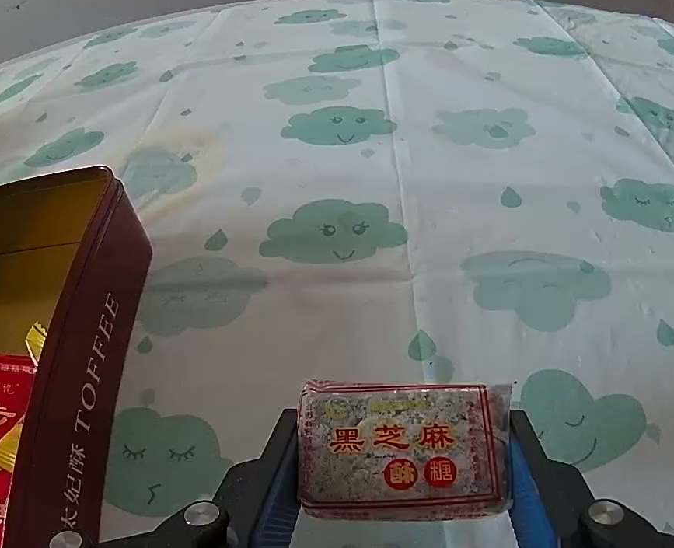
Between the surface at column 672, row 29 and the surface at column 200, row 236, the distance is 58 cm.
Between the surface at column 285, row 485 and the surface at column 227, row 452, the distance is 9 cm.
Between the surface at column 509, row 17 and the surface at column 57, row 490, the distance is 51 cm.
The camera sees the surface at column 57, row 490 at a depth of 13 cm.
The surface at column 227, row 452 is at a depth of 17 cm.
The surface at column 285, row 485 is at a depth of 9 cm.
